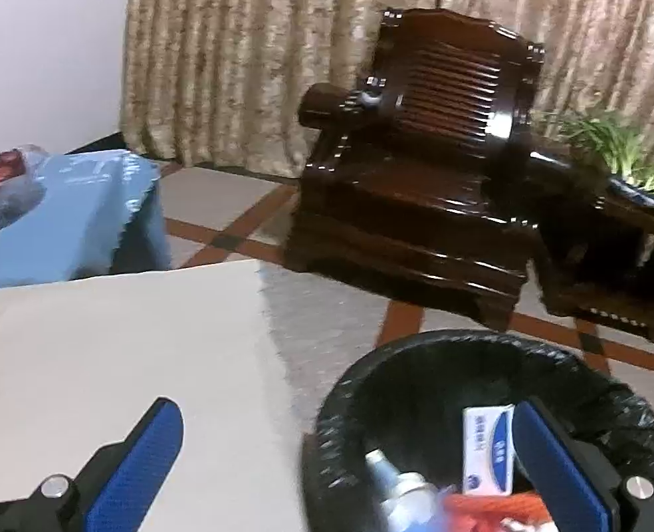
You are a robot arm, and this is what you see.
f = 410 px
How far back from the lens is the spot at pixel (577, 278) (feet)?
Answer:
about 4.4 feet
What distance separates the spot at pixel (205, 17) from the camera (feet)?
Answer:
about 6.1 feet
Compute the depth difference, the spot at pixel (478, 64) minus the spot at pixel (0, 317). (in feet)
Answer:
about 3.7 feet
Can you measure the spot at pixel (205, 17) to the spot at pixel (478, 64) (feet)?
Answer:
about 4.7 feet
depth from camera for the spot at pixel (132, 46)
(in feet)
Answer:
about 6.7 feet
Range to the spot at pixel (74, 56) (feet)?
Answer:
about 5.6 feet
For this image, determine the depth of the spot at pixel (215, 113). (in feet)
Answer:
about 7.0 feet
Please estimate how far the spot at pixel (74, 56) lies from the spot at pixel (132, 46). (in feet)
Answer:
about 1.4 feet
